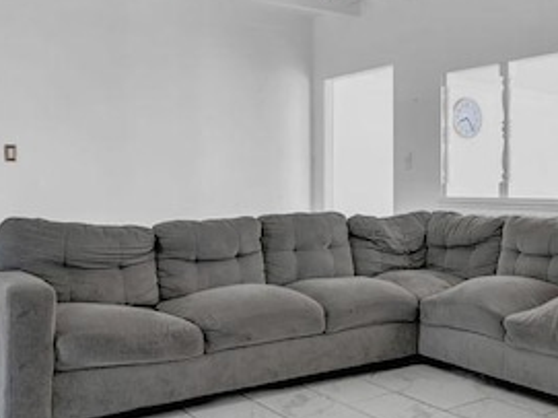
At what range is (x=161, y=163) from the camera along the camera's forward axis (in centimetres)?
614

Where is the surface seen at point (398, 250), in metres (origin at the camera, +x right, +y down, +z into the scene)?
(0.80, 0.27, 4.47)

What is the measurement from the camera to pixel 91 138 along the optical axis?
588cm

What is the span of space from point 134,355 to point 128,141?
3248 mm

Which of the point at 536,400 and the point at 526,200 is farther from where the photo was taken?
the point at 526,200

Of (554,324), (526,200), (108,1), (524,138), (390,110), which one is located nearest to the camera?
(554,324)

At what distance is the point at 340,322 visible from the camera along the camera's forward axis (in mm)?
3576

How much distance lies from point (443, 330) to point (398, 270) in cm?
81

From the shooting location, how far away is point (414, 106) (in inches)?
219

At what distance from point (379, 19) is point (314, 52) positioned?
1.04m

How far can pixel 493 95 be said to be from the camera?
25.9ft

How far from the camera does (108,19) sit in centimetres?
594

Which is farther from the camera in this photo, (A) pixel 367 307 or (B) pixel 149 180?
(B) pixel 149 180

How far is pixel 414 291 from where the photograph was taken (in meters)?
3.92

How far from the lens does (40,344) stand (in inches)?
113

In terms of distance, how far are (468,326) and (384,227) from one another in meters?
1.20

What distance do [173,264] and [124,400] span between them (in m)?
0.90

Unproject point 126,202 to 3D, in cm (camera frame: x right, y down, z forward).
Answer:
(-121, -4, 599)

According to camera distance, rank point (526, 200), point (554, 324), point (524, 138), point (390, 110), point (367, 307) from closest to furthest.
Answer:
point (554, 324) < point (367, 307) < point (526, 200) < point (390, 110) < point (524, 138)

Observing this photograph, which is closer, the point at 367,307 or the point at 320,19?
the point at 367,307

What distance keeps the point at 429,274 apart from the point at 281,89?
3.04m

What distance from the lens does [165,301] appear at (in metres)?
3.64

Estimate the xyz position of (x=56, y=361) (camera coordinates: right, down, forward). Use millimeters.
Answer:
(-867, 616, 2921)
